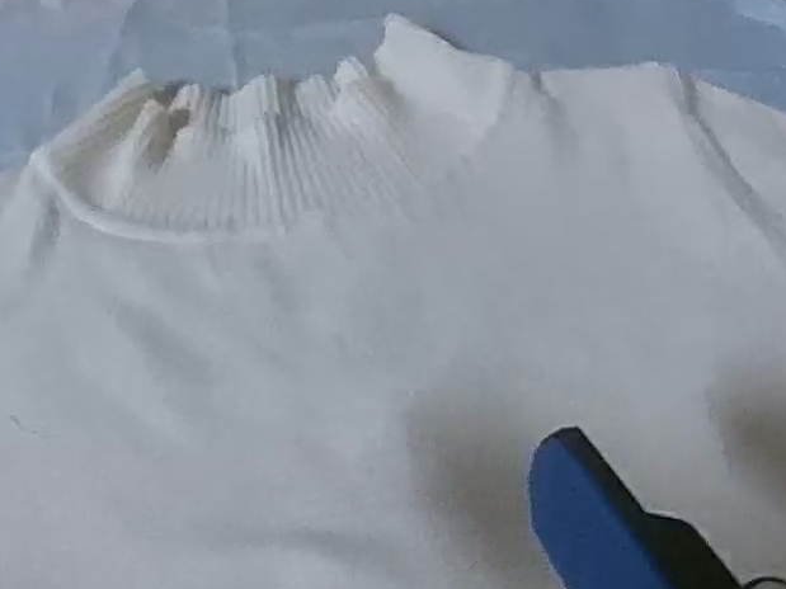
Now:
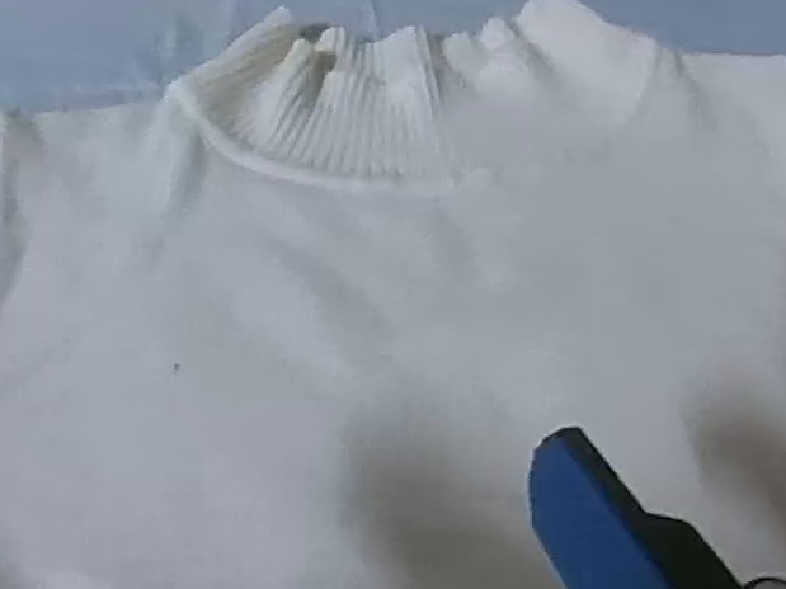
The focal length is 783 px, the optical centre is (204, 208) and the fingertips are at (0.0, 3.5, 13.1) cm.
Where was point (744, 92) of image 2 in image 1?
[610, 104]
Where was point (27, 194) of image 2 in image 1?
out of view
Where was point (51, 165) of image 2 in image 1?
out of view
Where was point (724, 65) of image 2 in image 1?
[588, 79]
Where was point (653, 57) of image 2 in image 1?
[506, 81]
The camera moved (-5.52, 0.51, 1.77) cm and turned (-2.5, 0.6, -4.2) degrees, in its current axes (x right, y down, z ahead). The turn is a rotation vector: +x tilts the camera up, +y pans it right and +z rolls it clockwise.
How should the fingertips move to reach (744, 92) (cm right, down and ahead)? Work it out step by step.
In image 1: (610, 104)
Lens distortion: too large to triangulate
Depth by eye ≈ 24.7 cm
Right of the camera ≈ 20.8 cm
Down from the camera ≈ -4.5 cm
Offset = (right, down, depth) - fingertips = (20.8, -4.5, 24.7) - (0.0, 3.5, 13.1) = (20.8, -8.0, 11.6) cm
Between the fingers? no
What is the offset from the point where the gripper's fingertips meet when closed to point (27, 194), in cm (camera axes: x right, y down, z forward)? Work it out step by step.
In image 1: out of view, so can't triangulate
Depth by eye ≈ 26.1 cm
Right of the camera = (x - centre x) · depth / focal length = (27 - 204) · 26.1 / 783 = -5.9 cm
Down from the camera = (y - centre y) · depth / focal length = (194 - 208) · 26.1 / 783 = -0.5 cm
Offset = (right, down, depth) - fingertips = (-5.9, -0.5, 26.1) - (0.0, 3.5, 13.1) = (-5.9, -4.0, 13.0) cm
Between the fingers? no
